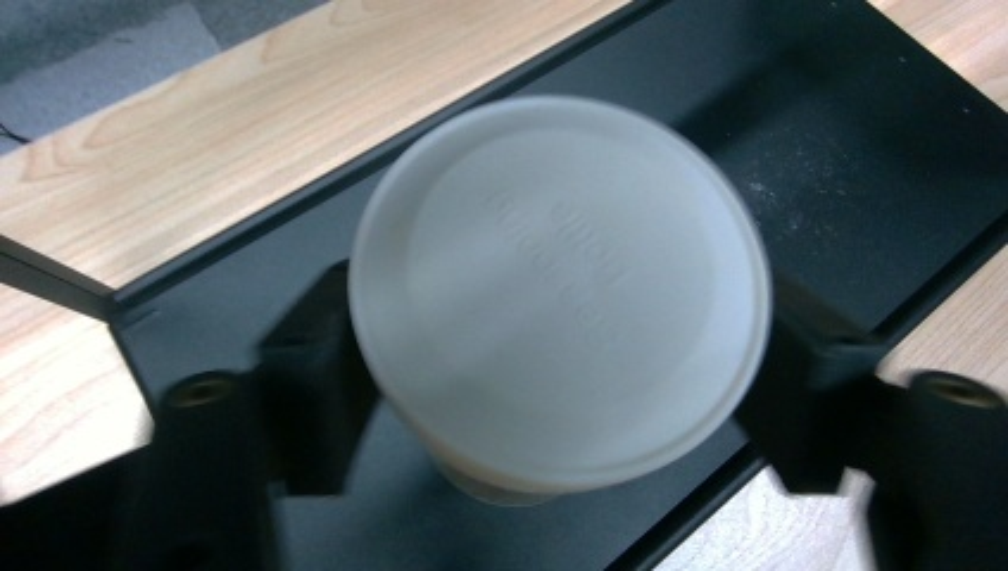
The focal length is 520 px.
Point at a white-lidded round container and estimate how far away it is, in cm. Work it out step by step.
Position in the image: (562, 277)
Edges: (377, 382), (738, 201)
Size in pixels = sqrt((738 - 377)^2 + (382 - 201)^2) = 404 px
Real size: about 6.6 cm
Depth = focal length * real size / size in pixels = 520 * 6.6 / 404 = 8.5 cm
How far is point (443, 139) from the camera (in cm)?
8.9
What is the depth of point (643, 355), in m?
0.078
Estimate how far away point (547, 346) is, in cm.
7.8
